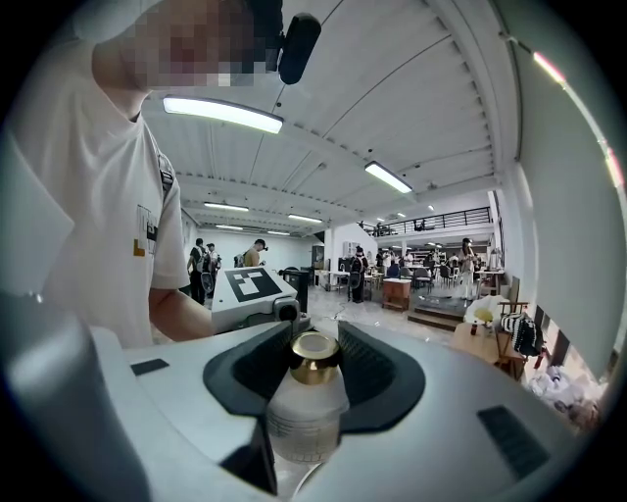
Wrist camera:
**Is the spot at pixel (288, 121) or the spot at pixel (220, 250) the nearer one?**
spot at pixel (288, 121)

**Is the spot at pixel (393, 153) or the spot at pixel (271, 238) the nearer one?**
spot at pixel (393, 153)

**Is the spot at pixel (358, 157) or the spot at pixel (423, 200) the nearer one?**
spot at pixel (358, 157)

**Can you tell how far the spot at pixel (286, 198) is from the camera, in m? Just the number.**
3.72

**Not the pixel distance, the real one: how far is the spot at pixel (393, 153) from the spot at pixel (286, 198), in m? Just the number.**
2.68

